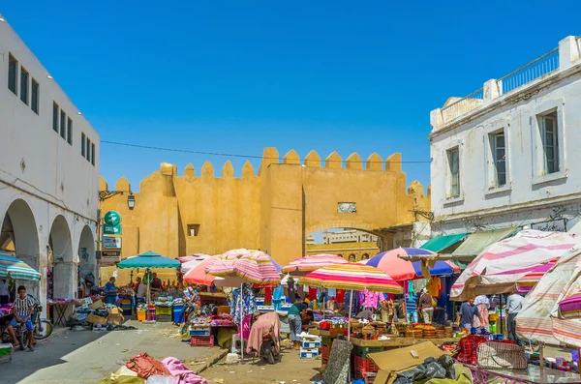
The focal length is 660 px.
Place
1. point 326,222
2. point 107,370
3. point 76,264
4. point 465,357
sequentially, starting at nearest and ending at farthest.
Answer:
point 465,357 < point 107,370 < point 76,264 < point 326,222

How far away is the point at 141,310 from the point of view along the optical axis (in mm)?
21922

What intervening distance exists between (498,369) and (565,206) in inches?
372

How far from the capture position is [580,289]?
219 inches

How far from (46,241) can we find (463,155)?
42.0 feet

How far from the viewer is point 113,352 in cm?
1371

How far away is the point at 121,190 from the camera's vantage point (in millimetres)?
32625

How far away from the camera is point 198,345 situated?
1512 cm

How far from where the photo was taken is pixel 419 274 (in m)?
15.7

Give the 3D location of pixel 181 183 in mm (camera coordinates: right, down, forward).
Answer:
(-5638, -451, 34094)

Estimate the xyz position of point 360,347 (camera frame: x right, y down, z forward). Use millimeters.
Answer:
(1082, 2402, 10148)

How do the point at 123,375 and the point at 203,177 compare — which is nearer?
the point at 123,375

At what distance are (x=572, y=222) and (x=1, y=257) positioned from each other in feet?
41.9

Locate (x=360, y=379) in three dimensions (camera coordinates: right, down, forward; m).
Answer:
(1.05, 2.81, 9.86)

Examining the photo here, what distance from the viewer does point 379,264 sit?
52.9ft

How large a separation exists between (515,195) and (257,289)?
1126 centimetres

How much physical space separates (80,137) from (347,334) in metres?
13.0

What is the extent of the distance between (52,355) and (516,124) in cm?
1325

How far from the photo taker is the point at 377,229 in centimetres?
3269

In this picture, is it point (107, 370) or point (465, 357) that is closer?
point (465, 357)

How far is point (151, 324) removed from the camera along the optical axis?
20906 mm

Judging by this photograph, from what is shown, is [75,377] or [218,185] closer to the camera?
[75,377]

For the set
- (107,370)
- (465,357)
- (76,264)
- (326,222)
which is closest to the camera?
(465,357)
